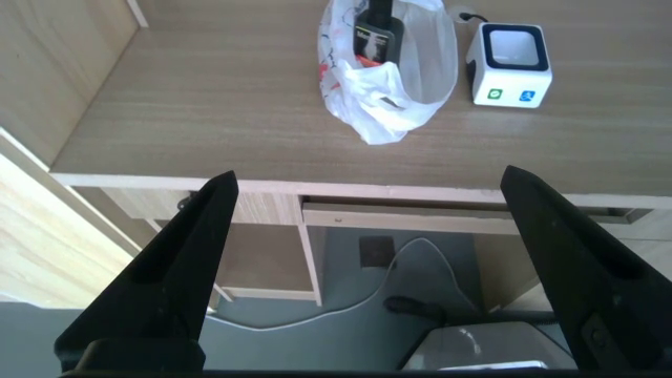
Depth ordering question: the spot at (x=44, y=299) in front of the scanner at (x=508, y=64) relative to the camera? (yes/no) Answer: No.
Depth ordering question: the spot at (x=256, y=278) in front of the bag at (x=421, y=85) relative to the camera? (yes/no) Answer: No.
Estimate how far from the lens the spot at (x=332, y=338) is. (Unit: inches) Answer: 39.6 inches.
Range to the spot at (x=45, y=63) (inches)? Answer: 17.0 inches.
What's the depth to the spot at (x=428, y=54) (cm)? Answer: 52.9 centimeters.
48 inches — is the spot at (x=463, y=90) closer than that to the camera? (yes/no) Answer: Yes.
